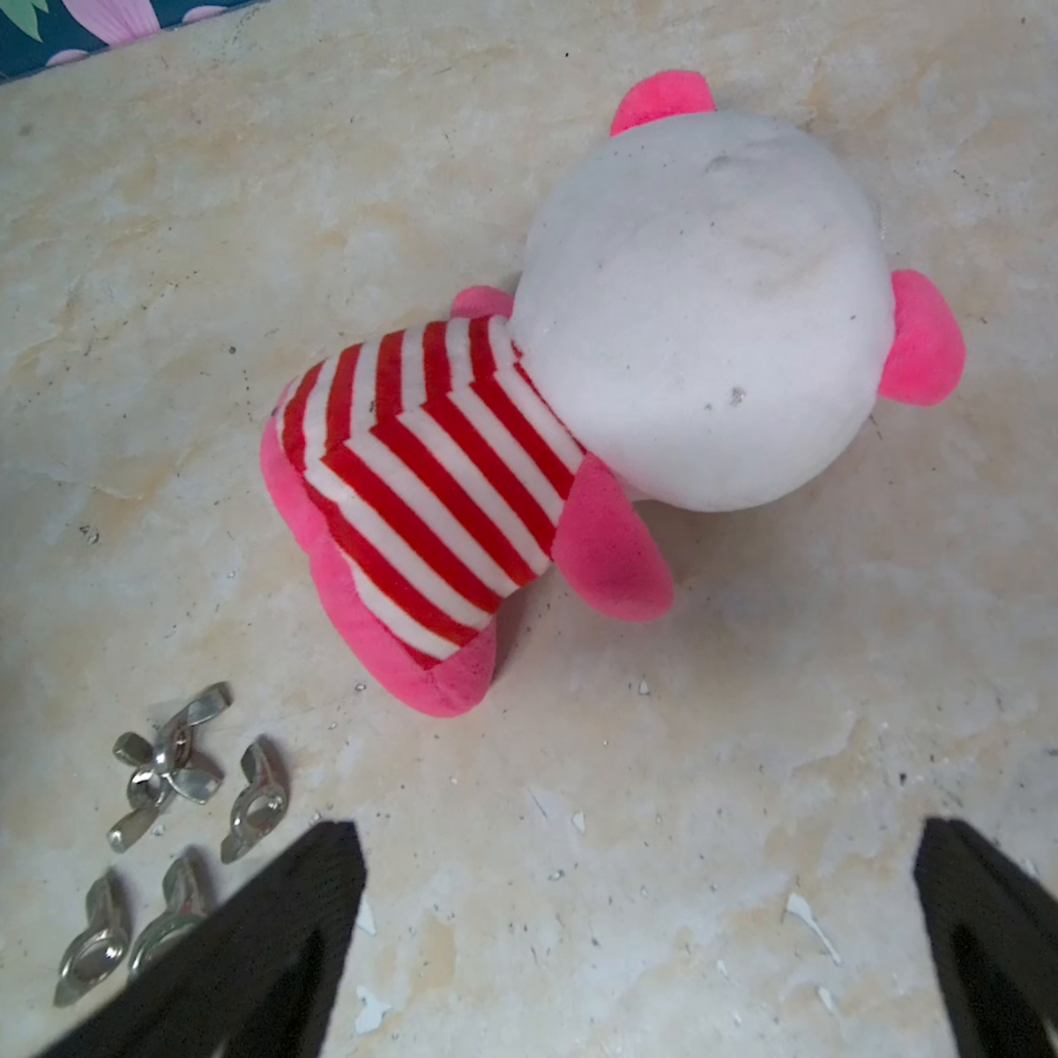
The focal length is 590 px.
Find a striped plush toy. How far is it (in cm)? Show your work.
Pixel: (704, 339)
Opposite edges: (321, 600), (860, 189)
Apparent span = sqrt((860 - 321)^2 + (600 - 189)^2) = 678 px
Actual span: about 17.0 cm
Depth = focal length * actual span / apparent span = 590 * 17.0 / 678 = 14.8 cm
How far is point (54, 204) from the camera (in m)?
0.285
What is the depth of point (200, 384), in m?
0.250
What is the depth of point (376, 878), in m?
0.192
